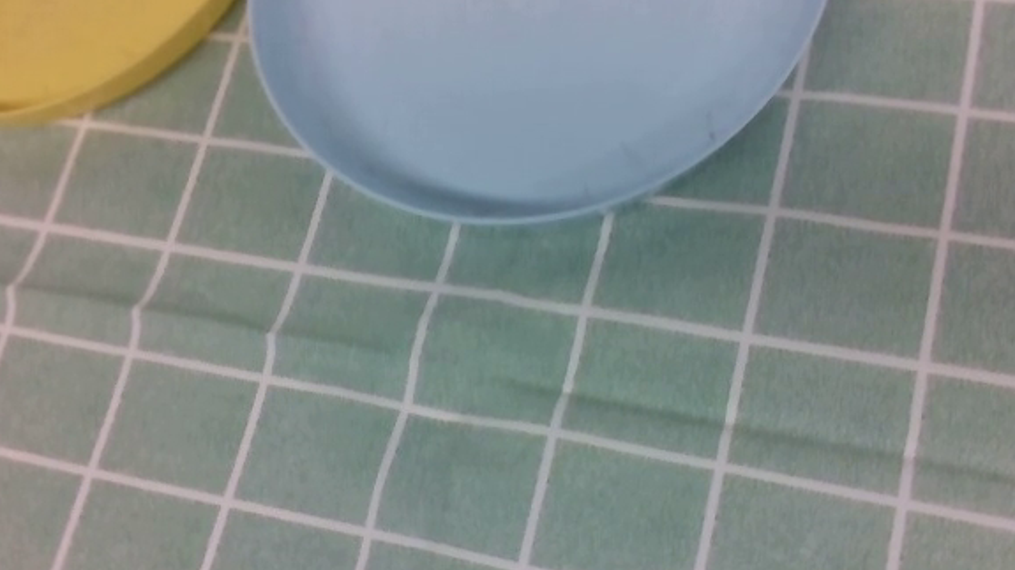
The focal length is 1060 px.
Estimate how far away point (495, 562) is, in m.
0.314
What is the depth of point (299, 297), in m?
0.353
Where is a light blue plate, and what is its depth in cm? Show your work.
Location: (472, 80)
Edges: (265, 81), (781, 81)
Apparent span = 781 - 265 = 516 px
Actual span: about 16.8 cm
Distance from the camera = focal length * actual span / apparent span = 1060 * 16.8 / 516 = 34.5 cm
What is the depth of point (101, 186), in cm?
38.2
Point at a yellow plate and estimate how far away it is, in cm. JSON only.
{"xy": [67, 23], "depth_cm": 40.3}
